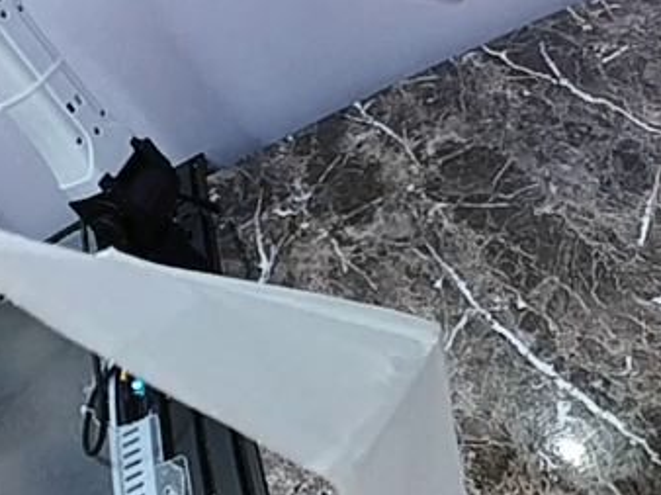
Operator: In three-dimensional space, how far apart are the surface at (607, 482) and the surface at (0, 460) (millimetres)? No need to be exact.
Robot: 527 mm
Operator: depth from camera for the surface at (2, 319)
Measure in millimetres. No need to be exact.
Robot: 732 mm
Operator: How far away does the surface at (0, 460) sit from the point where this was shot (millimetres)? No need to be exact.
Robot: 568 mm
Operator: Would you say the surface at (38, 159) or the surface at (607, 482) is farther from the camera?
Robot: the surface at (38, 159)
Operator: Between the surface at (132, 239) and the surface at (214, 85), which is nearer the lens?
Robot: the surface at (132, 239)
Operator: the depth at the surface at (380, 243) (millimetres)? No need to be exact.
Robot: 572 mm
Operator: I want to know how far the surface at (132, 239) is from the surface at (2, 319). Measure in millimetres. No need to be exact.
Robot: 311 mm
